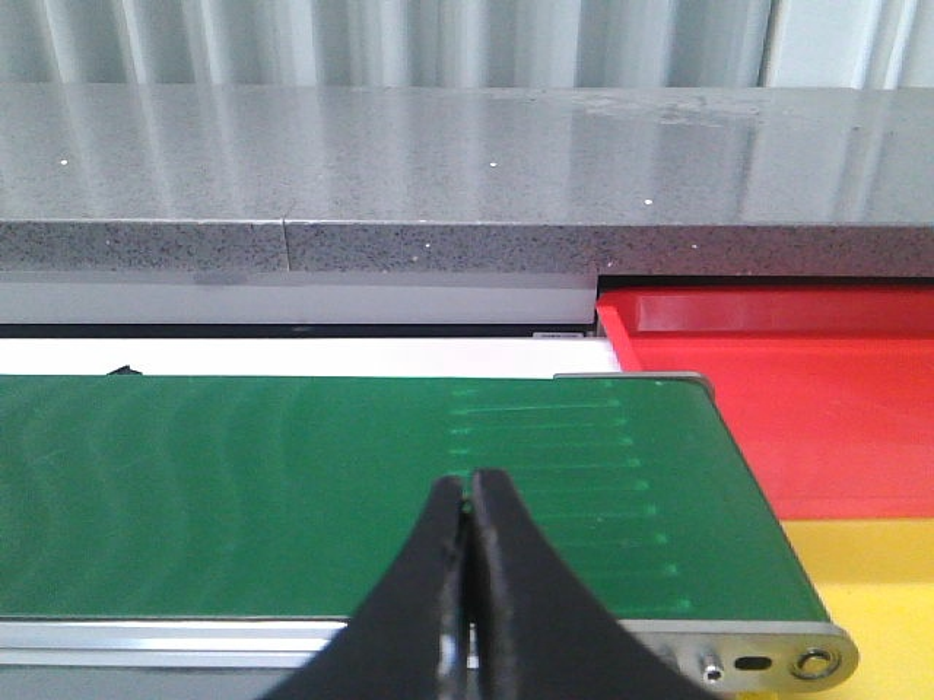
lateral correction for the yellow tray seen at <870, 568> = right
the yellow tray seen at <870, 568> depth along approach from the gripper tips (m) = 0.175
